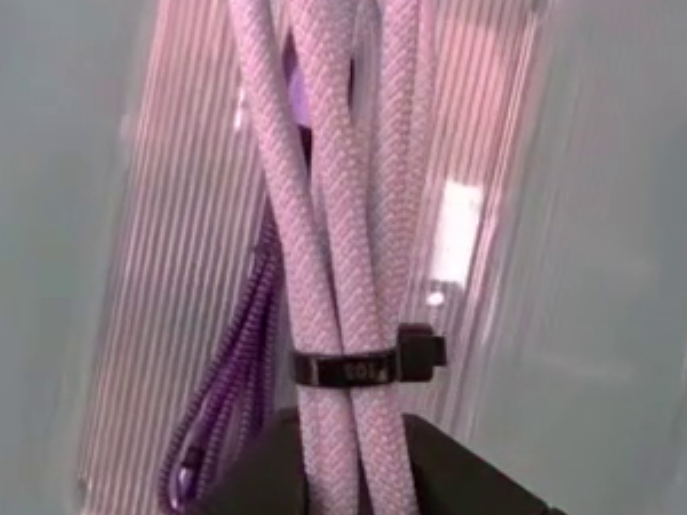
**Question:** how far away is the point at (58,500) from the camera in this shot
**Answer:** 10.1 inches

**Question:** At what distance from the camera does the point at (610,401) appear?
**Answer:** 10.6 inches

**Question:** Estimate depth: the point at (223,76).
**Answer:** 10.1 inches

**Question:** I'd like the distance from the camera to the point at (337,463).
**Answer:** 3.2 inches

